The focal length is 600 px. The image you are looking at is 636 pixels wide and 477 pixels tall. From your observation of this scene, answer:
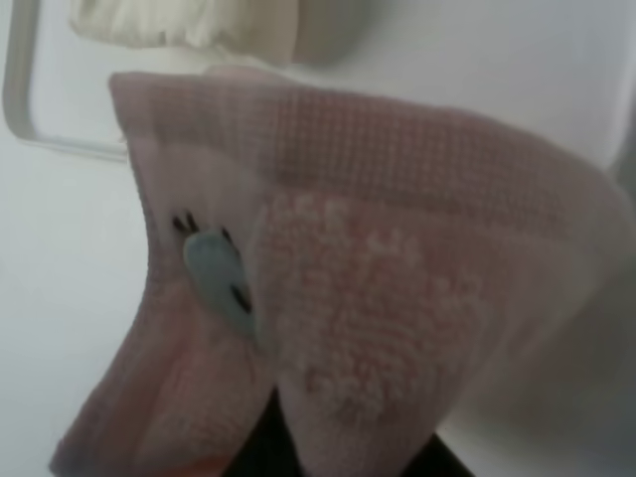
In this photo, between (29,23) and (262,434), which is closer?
(262,434)

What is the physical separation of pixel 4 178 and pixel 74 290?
10.0 centimetres

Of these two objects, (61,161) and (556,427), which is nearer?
(556,427)

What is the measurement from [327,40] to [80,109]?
0.173 m

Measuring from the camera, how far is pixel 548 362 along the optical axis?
21.5cm

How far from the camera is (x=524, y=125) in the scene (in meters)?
0.220

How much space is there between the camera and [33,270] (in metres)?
0.389

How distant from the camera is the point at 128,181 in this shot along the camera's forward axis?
13.25 inches

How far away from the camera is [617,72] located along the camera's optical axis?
20.2 cm

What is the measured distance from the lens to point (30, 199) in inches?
15.28

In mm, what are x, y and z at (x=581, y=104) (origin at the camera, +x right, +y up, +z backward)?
(89, 47, -209)

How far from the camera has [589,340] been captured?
8.15 inches

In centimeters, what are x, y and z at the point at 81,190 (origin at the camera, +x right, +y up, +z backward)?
(-14.1, 3.0, -36.0)

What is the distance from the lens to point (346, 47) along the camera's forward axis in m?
0.260

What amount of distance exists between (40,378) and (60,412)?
28 millimetres

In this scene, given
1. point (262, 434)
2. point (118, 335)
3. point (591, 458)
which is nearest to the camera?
point (262, 434)

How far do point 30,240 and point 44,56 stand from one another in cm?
11.6
